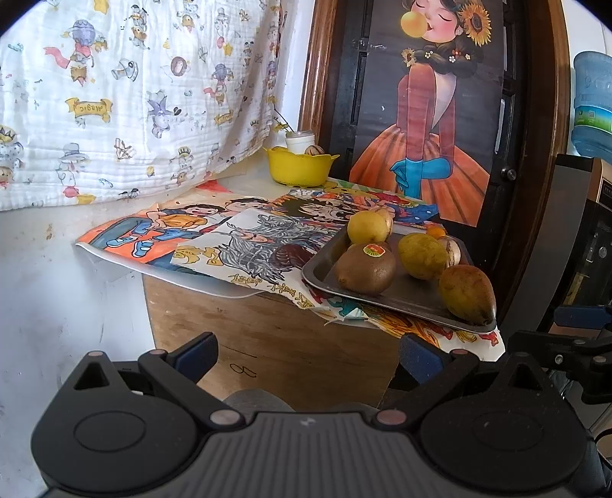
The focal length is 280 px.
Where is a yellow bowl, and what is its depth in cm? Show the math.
Pixel: (300, 170)
Edges: (269, 163), (329, 172)
Size in pixels = √((329 − 269)² + (172 − 163)²) = 61 px
Actual size ≈ 16.9 cm
Distance = focal length × actual size ÷ size in pixels = 280 × 16.9 ÷ 61 = 77.6 cm
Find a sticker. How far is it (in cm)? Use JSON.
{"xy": [373, 249], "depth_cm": 25.8}
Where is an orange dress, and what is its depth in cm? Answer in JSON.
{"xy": [458, 196], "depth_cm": 104.9}
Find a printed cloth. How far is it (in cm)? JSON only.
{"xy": [122, 99], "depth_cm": 26.3}
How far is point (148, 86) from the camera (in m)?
0.294
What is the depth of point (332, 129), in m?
1.051
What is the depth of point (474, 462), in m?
0.036
